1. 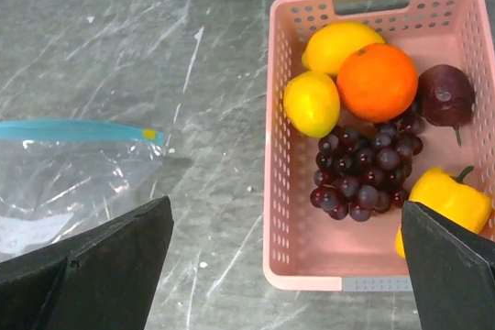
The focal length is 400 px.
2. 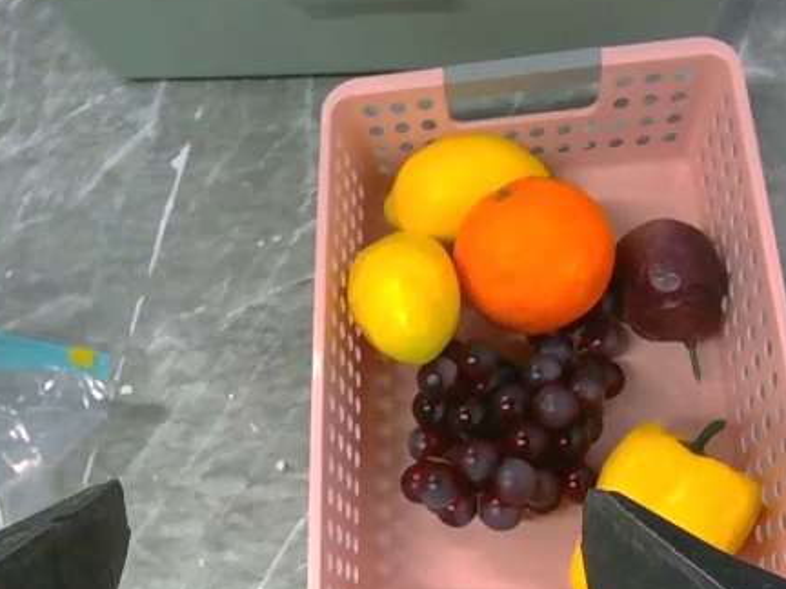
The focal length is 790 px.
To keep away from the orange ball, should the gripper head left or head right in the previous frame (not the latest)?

left

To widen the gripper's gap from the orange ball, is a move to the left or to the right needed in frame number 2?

left

